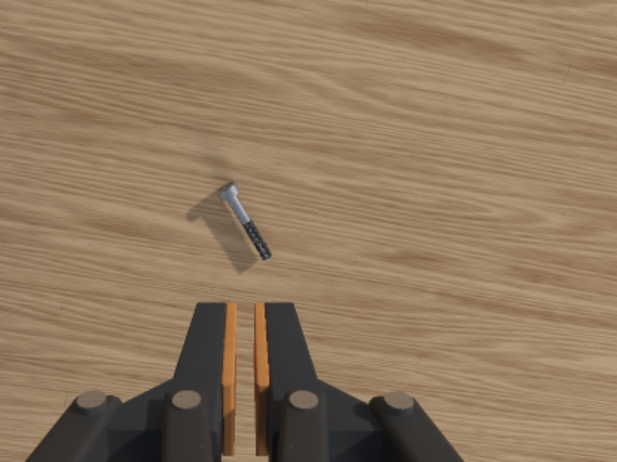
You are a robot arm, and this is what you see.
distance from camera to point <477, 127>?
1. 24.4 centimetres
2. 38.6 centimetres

1. 24.4 centimetres

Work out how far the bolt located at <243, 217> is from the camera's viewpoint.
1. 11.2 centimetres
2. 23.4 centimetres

2. 23.4 centimetres

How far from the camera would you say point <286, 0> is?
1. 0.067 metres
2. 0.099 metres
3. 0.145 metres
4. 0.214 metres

4. 0.214 metres

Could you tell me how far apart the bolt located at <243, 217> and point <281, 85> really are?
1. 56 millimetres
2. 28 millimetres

1. 56 millimetres

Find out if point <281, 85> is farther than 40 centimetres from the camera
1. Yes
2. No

2. No

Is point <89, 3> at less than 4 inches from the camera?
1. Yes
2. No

2. No

